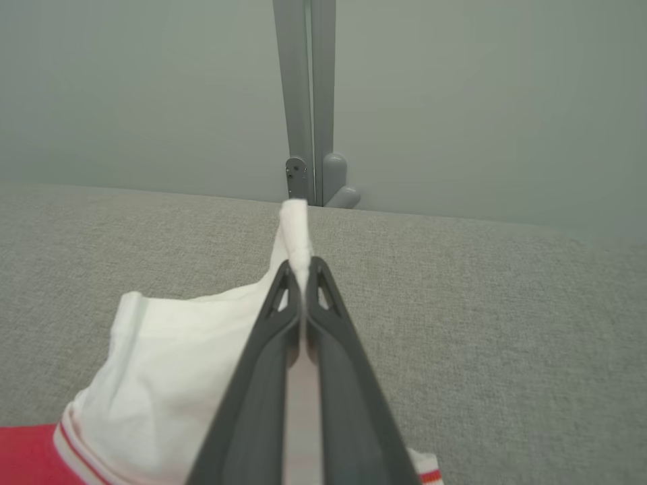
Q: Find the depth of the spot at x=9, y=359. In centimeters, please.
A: It's roughly 17 cm from the lens.
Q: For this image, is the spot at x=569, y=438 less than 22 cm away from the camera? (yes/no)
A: Yes
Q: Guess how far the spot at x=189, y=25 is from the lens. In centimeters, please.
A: Somewhere near 38 cm.
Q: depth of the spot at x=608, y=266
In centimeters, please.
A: The camera is 23 cm from the spot at x=608, y=266.
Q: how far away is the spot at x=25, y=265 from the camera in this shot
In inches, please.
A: 9 in or so.
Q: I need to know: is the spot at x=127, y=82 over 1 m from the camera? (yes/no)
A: No
